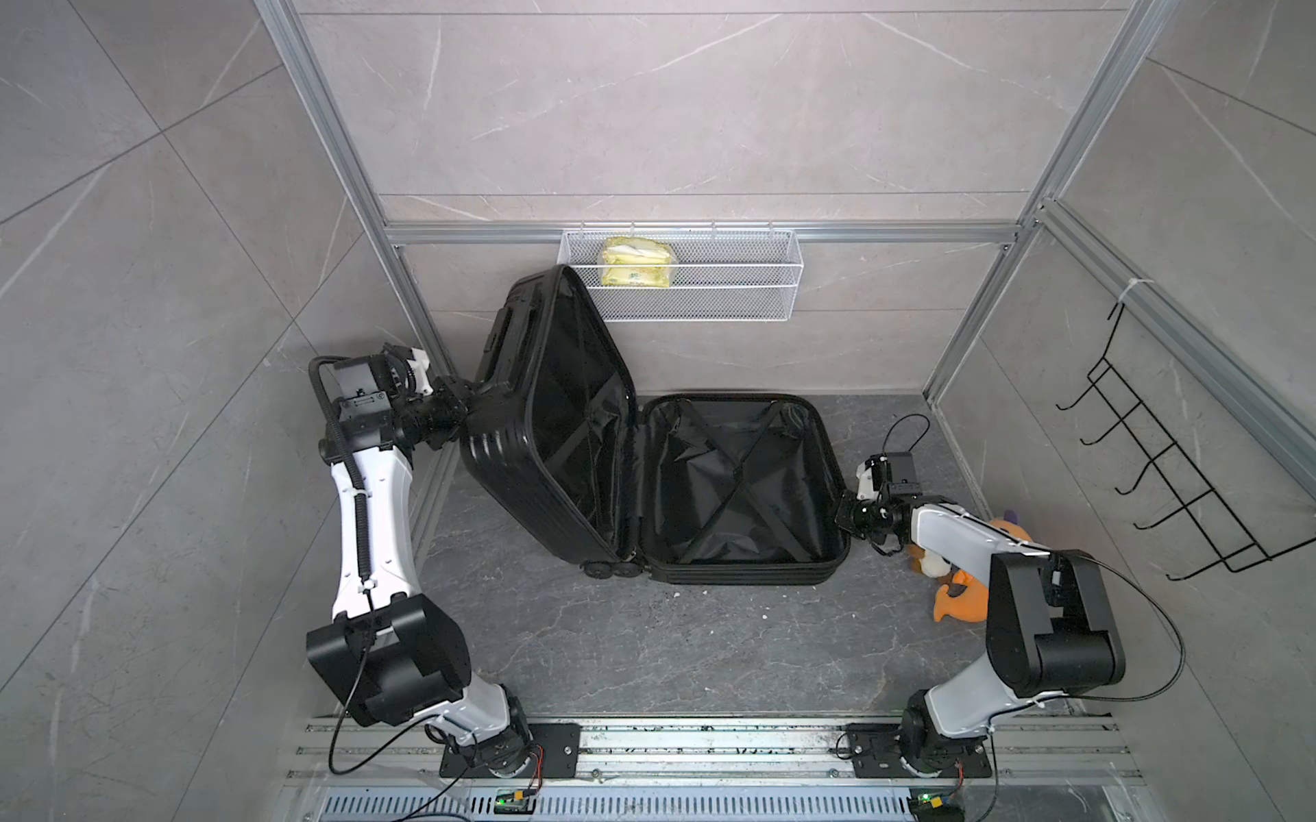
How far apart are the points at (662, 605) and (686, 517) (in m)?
0.191
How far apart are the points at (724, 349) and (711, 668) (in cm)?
66.6
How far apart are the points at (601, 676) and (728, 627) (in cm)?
23.0
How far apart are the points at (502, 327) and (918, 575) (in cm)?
84.8
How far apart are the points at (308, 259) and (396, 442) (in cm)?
46.2
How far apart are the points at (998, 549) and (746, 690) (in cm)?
46.7
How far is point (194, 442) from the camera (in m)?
0.592
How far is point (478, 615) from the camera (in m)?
0.887
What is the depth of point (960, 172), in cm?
87.2
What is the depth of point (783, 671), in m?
0.828
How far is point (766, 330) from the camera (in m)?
1.128
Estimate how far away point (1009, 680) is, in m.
0.480
